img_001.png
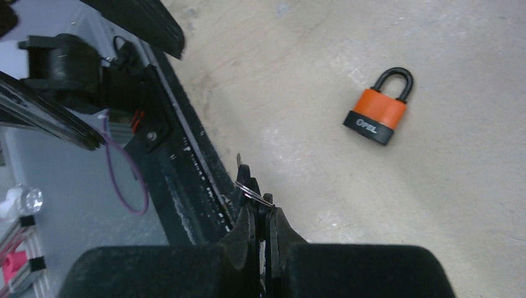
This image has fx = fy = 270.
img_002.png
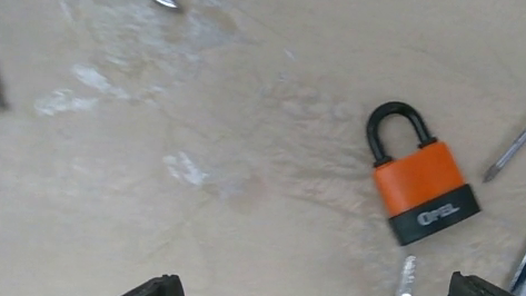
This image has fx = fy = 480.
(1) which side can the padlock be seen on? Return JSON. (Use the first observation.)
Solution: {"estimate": "right"}
